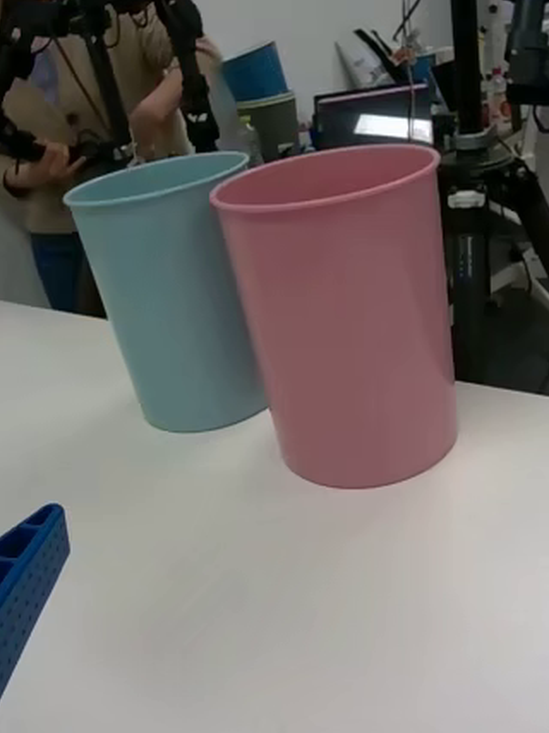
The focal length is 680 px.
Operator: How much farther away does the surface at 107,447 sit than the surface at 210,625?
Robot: Approximately 21.0 cm
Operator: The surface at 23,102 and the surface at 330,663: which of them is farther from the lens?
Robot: The surface at 23,102
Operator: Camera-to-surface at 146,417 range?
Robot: Approximately 64.9 cm
